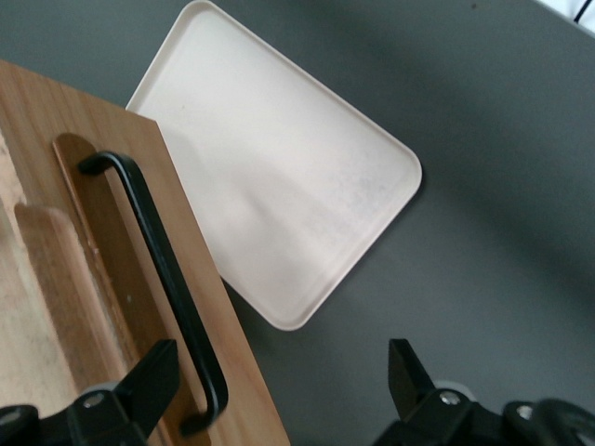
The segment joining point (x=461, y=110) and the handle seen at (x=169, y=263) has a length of 0.342 m.
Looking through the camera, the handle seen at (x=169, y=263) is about 0.202 m away.
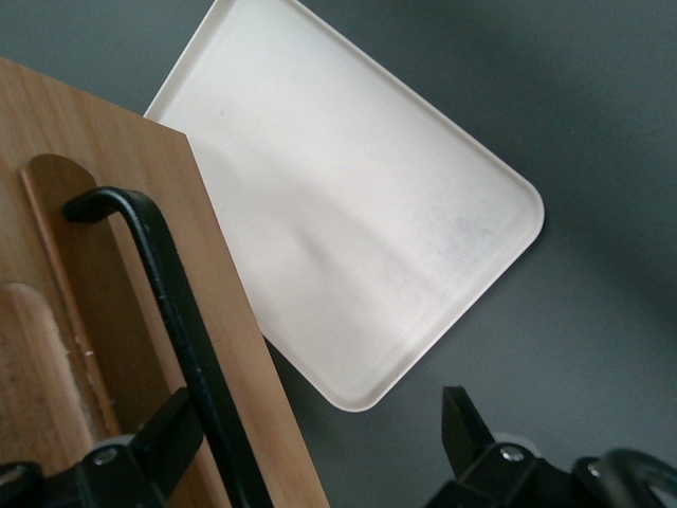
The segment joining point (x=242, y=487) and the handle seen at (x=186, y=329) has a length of 0.052 m.
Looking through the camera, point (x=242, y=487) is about 0.122 m away.
